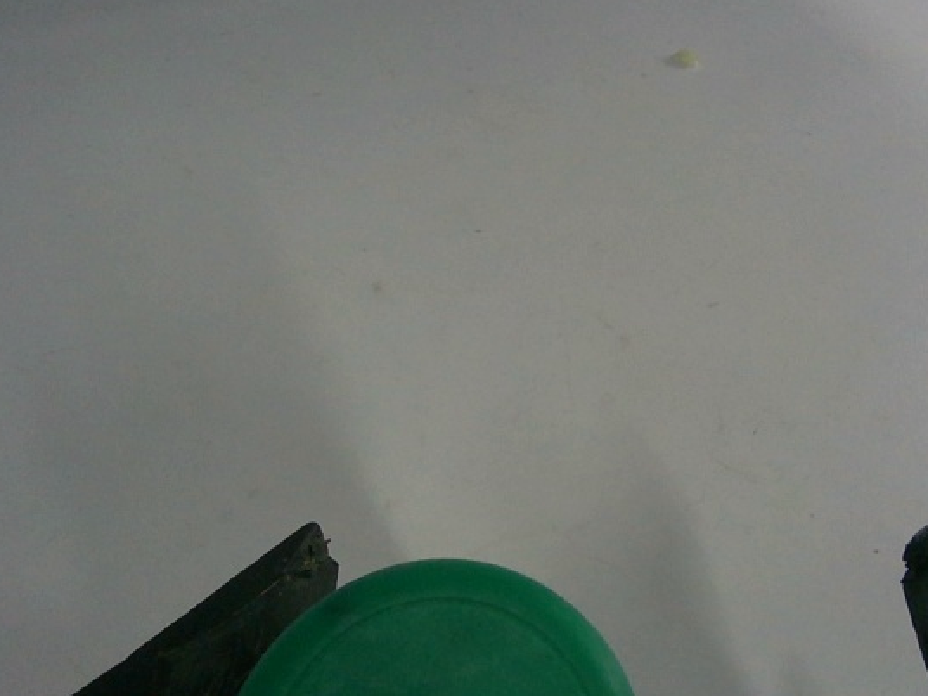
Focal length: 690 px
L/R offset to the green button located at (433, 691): 20 millimetres to the left.
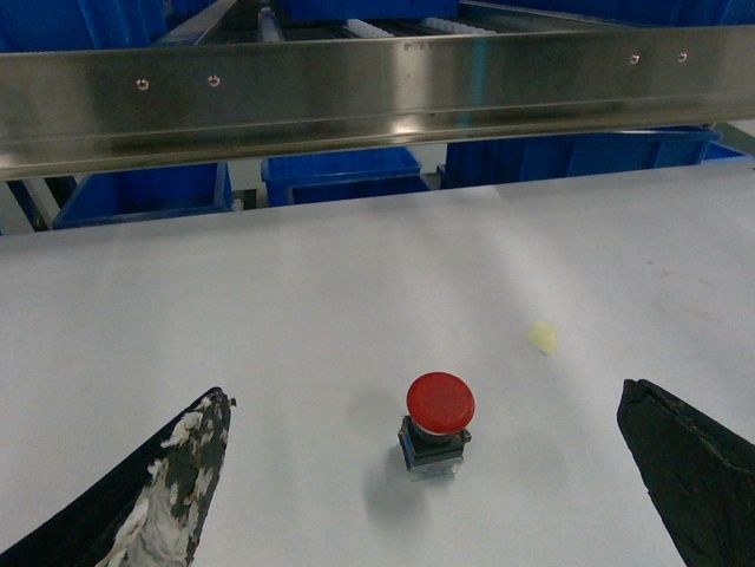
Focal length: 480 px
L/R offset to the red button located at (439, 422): 19 millimetres to the right.
